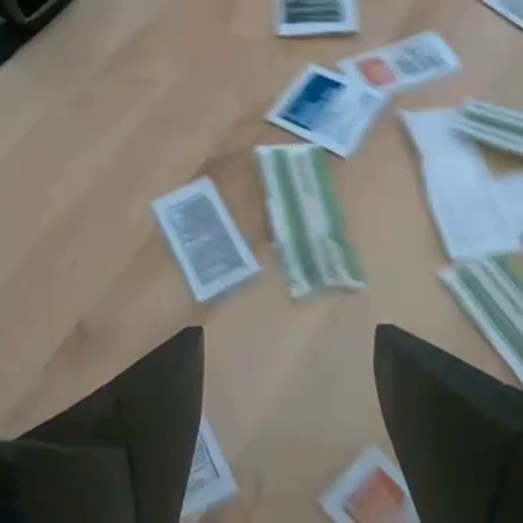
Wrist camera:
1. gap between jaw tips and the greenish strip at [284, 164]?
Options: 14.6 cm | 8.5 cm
14.6 cm
